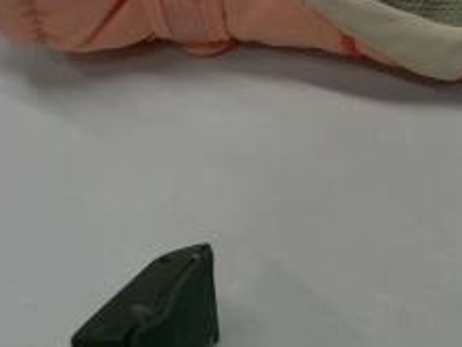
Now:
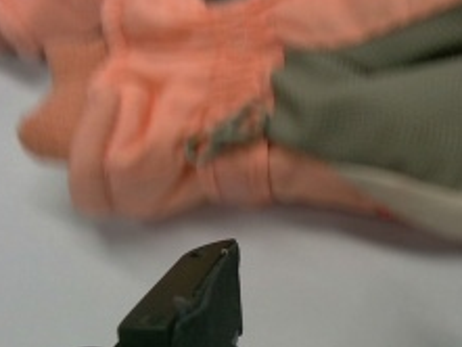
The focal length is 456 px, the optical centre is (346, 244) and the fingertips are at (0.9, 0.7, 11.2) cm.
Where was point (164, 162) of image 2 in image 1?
out of view
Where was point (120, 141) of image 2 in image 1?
out of view
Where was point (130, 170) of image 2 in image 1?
out of view
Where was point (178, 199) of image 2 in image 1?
[118, 28]
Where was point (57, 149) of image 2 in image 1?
out of view
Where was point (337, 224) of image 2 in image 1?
[299, 69]
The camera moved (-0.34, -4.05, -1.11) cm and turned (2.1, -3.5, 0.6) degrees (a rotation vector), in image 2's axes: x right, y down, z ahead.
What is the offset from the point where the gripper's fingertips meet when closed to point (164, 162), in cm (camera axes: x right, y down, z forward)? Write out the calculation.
Match in image 1: out of view, so can't triangulate
Depth ≈ 14.5 cm
Right of the camera = (x − centre x) × depth ÷ focal length = (164 − 346) × 14.5 ÷ 456 = -5.8 cm
Down from the camera = (y − centre y) × depth ÷ focal length = (162 − 244) × 14.5 ÷ 456 = -2.6 cm
From the fingertips = (right, down, depth) − fingertips = (-5.8, -2.6, 14.5) − (0.9, 0.7, 11.2) = (-6.7, -3.3, 3.3) cm
Would closing now pinch that exact spot? no
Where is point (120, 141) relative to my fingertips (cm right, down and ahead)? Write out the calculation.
Match in image 1: out of view, so can't triangulate
Depth ≈ 14.4 cm
Right of the camera = (x − centre x) × depth ÷ focal length = (120 − 346) × 14.4 ÷ 456 = -7.1 cm
Down from the camera = (y − centre y) × depth ÷ focal length = (141 − 244) × 14.4 ÷ 456 = -3.3 cm
From the fingertips = (right, down, depth) − fingertips = (-7.1, -3.3, 14.4) − (0.9, 0.7, 11.2) = (-8.0, -4.0, 3.2) cm
Would closing now pinch that exact spot? no
